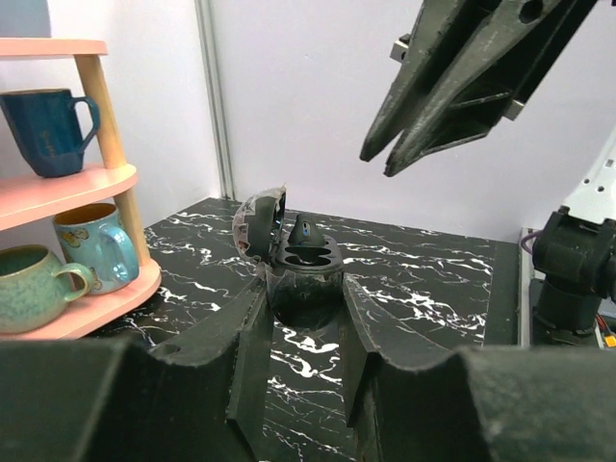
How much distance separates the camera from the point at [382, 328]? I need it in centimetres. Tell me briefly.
9.0 centimetres or so.
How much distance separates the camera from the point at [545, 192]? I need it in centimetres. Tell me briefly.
70.3 centimetres or so.
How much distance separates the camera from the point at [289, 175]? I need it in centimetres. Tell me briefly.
94.5 centimetres or so.
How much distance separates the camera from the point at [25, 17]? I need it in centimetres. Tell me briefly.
43.2 centimetres or so.
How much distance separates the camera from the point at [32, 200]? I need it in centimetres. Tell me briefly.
43.5 centimetres or so.
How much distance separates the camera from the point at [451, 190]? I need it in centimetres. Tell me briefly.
77.7 centimetres or so.
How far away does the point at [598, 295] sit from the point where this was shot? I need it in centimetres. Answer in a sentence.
It's roughly 42.2 centimetres from the lens.
